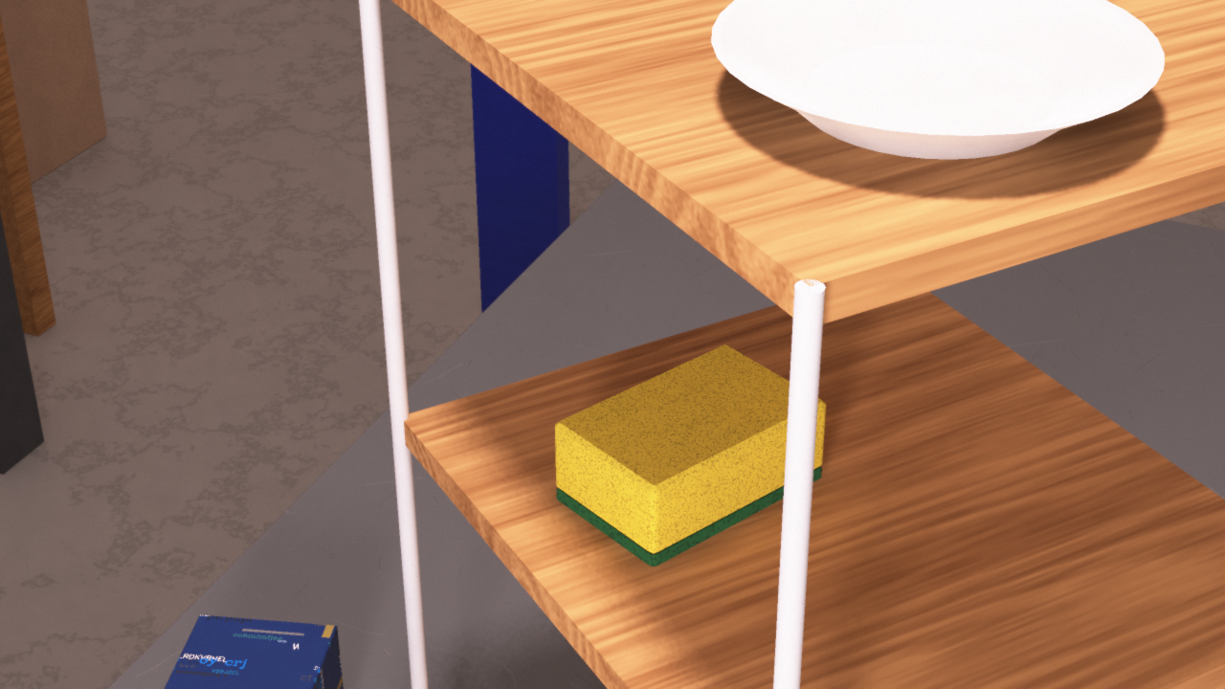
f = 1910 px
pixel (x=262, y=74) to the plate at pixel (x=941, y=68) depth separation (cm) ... 351
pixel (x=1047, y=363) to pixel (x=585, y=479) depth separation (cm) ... 56
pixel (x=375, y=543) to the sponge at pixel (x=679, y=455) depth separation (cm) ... 40
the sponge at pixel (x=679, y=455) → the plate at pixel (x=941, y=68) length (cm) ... 21
